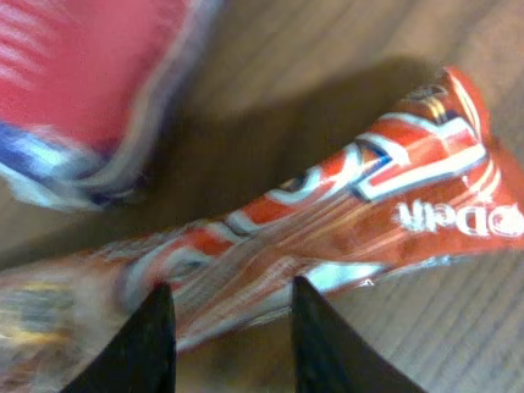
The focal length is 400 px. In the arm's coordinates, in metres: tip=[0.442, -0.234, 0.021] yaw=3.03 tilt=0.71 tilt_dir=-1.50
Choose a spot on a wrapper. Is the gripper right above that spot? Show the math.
Wrapper: at (418, 199)
Going straight down, the gripper lands at: (222, 315)
Error right in the picture ≈ 0.048 m
Error up in the picture ≈ 0.028 m
Picture right, in the arm's axes = (cos(yaw), sin(yaw)) = (cos(3.03), sin(3.03)) = (-0.994, 0.111)
Picture up, in the arm's axes = (-sin(yaw), cos(yaw)) = (-0.111, -0.994)
Move = error right * picture right + error up * picture up = 0.048 * (-0.994, 0.111) + 0.028 * (-0.111, -0.994) = (-0.051, -0.023) m
New position = tip + move = (0.442, -0.234) + (-0.051, -0.023) = (0.391, -0.257) m
Length of the move = sqrt((-0.051)^2 + (-0.023)^2) = 0.056 m
Lined up (within 0.02 m)? 0.056 >= 0.02, so no
